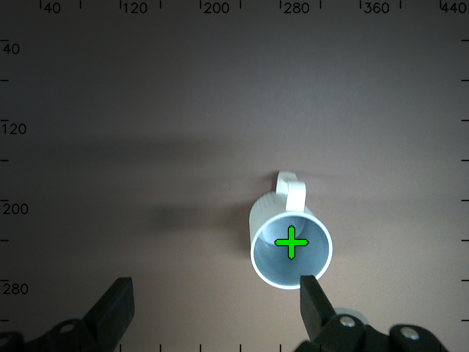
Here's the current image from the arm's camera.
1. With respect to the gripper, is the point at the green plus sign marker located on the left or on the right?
Relative to the gripper, the point at the green plus sign marker is on the right.
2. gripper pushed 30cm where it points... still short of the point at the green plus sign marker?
no
